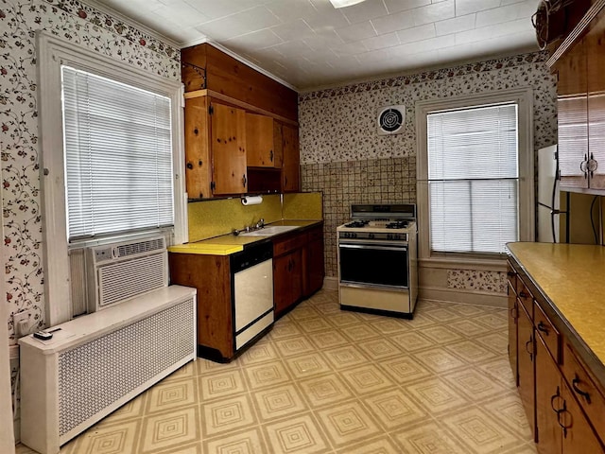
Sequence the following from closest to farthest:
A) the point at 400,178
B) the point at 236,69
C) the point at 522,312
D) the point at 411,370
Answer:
the point at 522,312, the point at 411,370, the point at 236,69, the point at 400,178

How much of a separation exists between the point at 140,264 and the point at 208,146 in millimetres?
1111

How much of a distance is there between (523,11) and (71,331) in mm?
3823

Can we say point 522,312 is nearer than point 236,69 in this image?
Yes

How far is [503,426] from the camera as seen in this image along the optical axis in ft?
6.56

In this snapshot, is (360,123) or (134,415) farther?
(360,123)

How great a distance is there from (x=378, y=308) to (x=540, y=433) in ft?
7.20

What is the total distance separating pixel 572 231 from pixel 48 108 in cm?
360

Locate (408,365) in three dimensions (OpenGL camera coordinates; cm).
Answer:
(80, -105, -272)

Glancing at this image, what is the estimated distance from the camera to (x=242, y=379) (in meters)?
2.58

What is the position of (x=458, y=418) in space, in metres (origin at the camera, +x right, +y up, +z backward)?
(0.91, -1.11, -2.08)

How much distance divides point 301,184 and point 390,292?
6.29 ft

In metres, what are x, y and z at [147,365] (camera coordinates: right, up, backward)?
(-1.05, -0.94, -2.45)

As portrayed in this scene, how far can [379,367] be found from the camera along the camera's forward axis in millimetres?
2711

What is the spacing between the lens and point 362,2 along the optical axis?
254 cm

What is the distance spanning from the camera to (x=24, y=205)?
2.02 meters

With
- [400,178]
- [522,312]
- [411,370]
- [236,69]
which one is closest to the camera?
[522,312]

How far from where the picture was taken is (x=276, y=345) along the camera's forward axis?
10.3 ft

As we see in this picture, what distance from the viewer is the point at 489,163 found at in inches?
153

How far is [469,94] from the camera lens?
3.86m

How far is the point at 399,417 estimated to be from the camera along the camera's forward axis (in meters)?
2.11

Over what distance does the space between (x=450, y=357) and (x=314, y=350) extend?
1082 mm

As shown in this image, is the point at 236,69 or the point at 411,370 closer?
the point at 411,370
